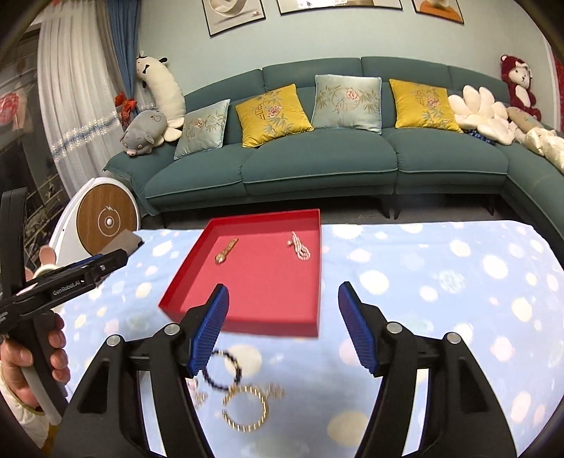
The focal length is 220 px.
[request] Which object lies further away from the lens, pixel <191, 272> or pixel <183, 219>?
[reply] pixel <183, 219>
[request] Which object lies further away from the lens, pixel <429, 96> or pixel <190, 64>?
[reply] pixel <190, 64>
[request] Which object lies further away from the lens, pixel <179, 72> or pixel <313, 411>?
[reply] pixel <179, 72>
